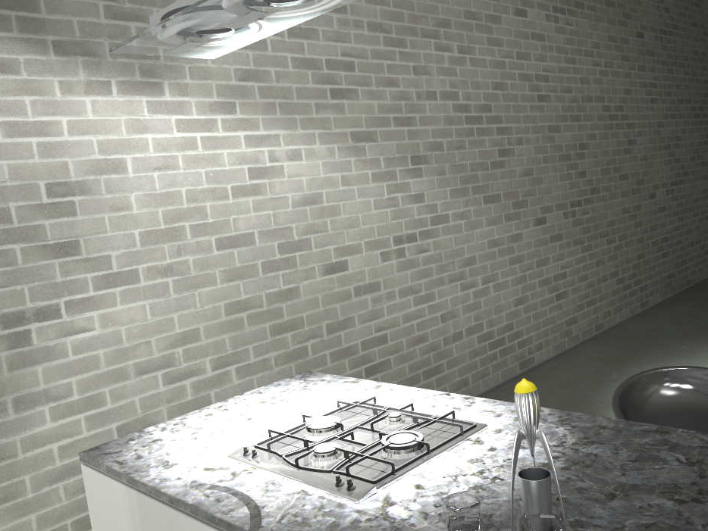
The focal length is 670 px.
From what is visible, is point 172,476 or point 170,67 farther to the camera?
point 170,67

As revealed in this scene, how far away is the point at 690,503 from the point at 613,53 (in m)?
6.43

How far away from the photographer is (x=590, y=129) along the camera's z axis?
643cm

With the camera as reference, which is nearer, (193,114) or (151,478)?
(151,478)

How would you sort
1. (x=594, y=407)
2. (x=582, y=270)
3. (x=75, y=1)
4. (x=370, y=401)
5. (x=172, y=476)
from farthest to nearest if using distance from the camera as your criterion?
(x=582, y=270)
(x=594, y=407)
(x=75, y=1)
(x=370, y=401)
(x=172, y=476)

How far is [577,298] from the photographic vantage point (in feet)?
20.4

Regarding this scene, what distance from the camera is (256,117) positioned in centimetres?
369

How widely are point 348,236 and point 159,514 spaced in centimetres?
266

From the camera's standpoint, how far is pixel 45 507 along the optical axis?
290 cm

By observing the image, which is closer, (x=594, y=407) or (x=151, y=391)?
(x=151, y=391)

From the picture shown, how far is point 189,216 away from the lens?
134 inches

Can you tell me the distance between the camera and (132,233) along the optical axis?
10.5 feet

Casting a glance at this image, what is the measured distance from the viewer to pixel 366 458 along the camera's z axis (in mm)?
1661

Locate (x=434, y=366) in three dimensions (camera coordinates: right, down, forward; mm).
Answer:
(571, 713, 4749)

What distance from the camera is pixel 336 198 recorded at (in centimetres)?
411

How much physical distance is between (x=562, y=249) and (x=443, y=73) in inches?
83.3

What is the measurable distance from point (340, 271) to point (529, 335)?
2.24 metres

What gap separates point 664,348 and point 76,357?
4766 mm

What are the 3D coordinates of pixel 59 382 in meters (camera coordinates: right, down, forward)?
(-1.28, 0.51, 2.95)

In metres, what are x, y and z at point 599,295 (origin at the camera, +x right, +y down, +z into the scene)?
(2.40, 0.30, 6.54)

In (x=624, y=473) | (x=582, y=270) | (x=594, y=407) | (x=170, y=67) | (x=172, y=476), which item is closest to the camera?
(x=624, y=473)

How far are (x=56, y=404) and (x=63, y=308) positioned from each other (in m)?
0.41

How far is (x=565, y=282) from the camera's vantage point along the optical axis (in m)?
6.06
